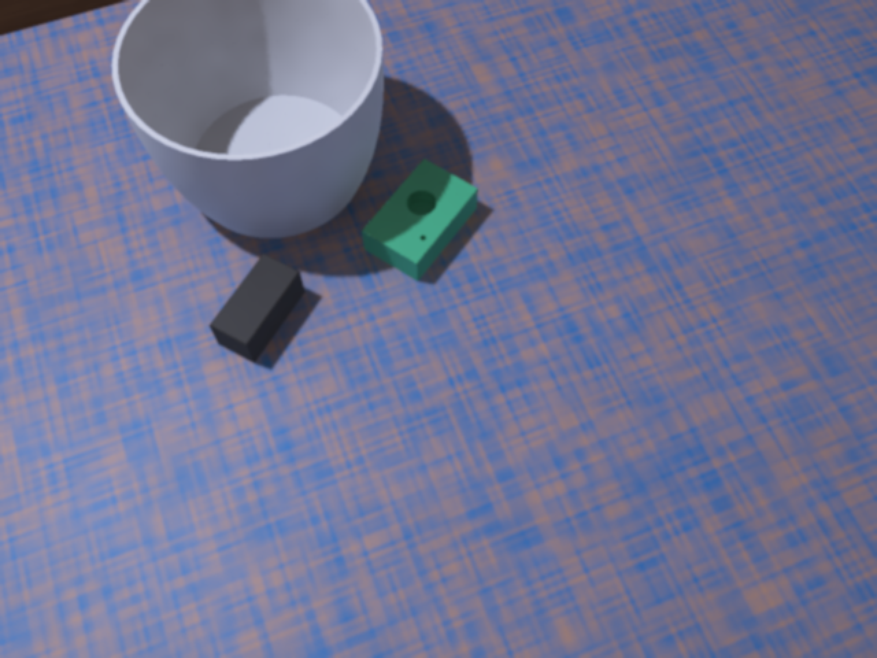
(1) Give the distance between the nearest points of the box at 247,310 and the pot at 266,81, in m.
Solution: 0.02
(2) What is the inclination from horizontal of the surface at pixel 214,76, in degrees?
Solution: 75
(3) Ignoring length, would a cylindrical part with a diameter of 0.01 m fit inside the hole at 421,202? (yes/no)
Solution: yes
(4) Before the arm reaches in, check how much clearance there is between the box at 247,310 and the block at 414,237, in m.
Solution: 0.05
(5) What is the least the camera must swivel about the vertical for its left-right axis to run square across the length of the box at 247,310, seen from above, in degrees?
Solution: 29
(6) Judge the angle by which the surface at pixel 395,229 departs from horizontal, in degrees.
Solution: 0
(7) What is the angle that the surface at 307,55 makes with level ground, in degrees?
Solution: 77
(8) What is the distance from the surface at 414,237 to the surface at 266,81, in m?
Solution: 0.18
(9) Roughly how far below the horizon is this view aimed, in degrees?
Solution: 63
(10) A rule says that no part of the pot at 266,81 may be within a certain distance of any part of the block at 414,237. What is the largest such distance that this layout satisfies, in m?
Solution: 0.02
